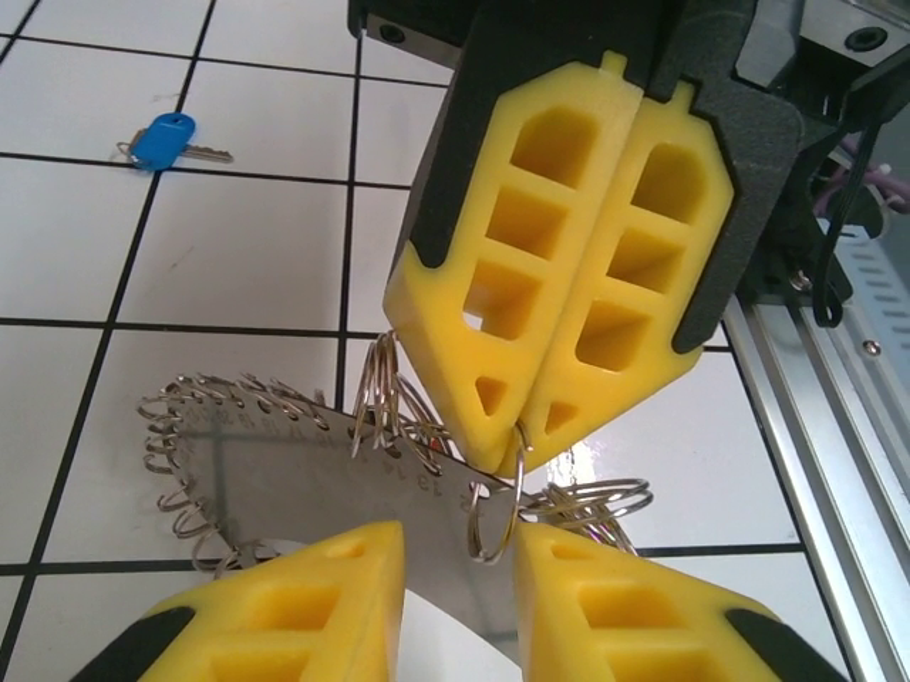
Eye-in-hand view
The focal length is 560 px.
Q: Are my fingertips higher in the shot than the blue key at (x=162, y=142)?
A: No
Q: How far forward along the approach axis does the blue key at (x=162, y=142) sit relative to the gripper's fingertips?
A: 24.4 cm
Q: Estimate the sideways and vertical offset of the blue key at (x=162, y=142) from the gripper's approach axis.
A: Left 15.7 cm; up 3.6 cm
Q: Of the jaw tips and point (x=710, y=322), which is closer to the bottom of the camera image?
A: The jaw tips
